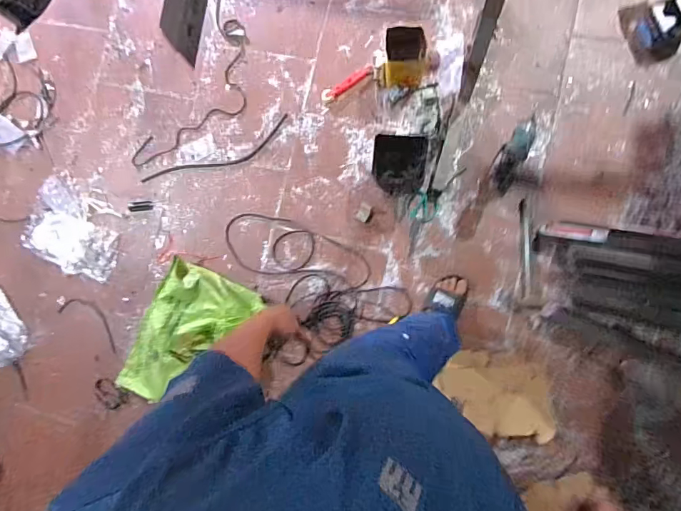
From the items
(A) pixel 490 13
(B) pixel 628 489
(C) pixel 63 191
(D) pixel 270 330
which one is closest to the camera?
(D) pixel 270 330

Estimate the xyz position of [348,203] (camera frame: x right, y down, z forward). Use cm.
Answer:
(2.7, -16.9, 143.8)

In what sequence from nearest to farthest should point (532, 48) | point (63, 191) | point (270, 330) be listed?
1. point (270, 330)
2. point (532, 48)
3. point (63, 191)

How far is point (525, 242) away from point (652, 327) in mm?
431

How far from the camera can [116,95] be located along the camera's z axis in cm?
160.5

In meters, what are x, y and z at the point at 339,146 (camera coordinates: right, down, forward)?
(-0.004, -0.364, 1.469)

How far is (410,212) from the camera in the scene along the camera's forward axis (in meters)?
1.40

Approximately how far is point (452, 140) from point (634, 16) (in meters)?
0.64

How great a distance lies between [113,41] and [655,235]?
6.328 feet

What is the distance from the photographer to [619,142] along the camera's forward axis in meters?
1.33

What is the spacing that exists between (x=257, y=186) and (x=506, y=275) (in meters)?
0.86

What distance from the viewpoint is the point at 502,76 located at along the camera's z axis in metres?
1.43

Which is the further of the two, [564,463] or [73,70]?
[73,70]

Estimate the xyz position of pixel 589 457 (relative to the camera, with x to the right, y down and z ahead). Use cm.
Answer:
(73.7, 59.6, 130.0)

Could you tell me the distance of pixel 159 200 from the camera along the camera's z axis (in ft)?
5.07

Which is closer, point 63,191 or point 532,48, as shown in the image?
point 532,48

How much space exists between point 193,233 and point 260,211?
248 millimetres

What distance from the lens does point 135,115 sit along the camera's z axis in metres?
1.59

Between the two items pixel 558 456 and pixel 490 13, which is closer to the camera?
pixel 490 13

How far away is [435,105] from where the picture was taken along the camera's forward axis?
1.44 metres

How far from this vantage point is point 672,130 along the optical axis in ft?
4.33

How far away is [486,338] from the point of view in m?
1.36

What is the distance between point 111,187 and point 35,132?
375 millimetres
